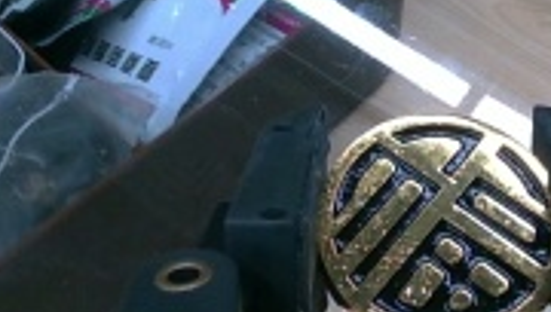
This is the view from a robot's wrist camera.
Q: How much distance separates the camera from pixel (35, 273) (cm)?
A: It's roughly 16 centimetres from the lens.
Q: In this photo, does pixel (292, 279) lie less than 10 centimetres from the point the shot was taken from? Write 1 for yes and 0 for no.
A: 1
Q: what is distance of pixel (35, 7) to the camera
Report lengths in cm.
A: Maybe 21 centimetres.
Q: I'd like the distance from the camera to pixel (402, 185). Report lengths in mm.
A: 92 millimetres, roughly.
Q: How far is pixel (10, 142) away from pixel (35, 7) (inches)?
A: Best guess: 2 inches.
